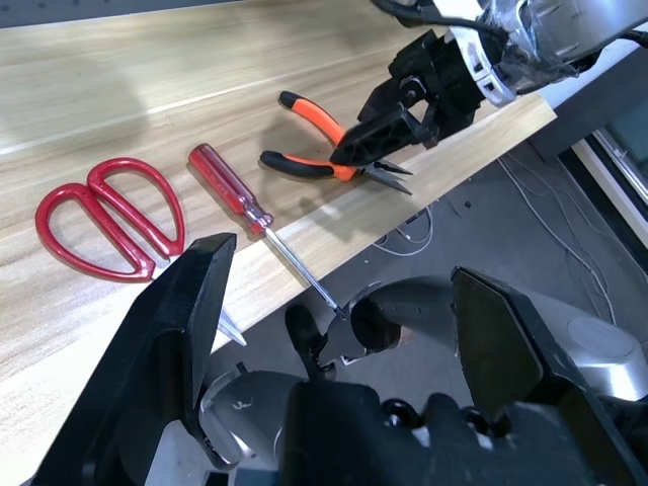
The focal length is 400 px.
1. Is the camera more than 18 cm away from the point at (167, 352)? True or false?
False.
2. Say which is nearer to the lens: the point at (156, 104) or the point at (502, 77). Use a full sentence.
Comparing the point at (156, 104) and the point at (502, 77), the smaller distance from the camera belongs to the point at (502, 77).
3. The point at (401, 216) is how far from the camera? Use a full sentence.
From the viewpoint of this photo, the point at (401, 216) is 40 cm away.
